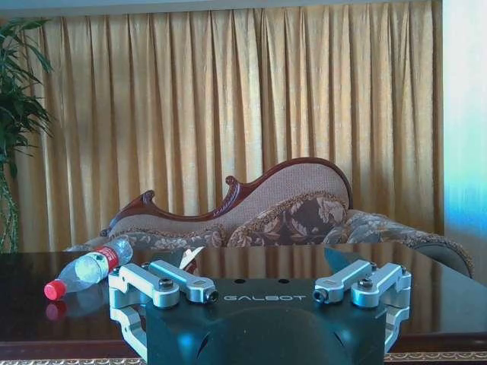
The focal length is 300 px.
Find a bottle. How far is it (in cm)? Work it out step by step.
Position in the image: (90, 268)
Edges: (45, 292), (131, 247)
Size in pixels = sqrt((131 - 45)^2 + (292 - 247)^2) = 97 px
Physical size: about 20.0 cm
Distance from the camera = focal length * physical size / size in pixels = 300 * 20.0 / 97 = 61.9 cm
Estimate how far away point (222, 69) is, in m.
2.49
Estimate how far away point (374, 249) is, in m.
0.78
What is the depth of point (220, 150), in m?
2.53
